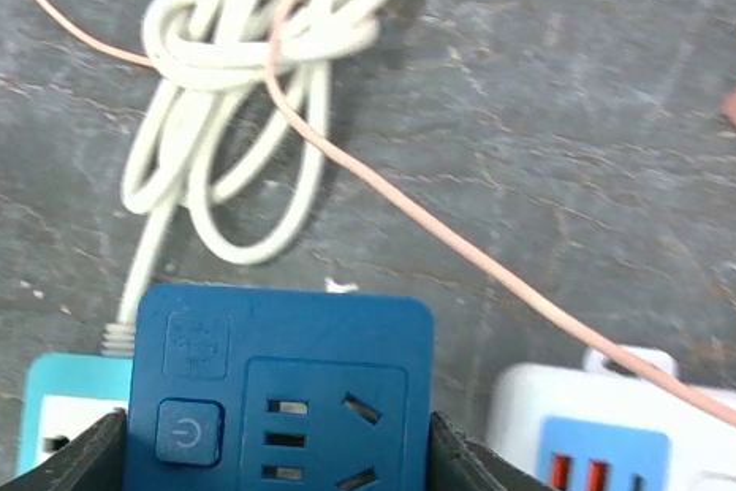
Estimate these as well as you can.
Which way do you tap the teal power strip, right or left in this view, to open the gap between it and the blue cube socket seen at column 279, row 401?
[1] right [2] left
[2] left
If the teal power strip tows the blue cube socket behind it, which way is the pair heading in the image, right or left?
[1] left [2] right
[1] left
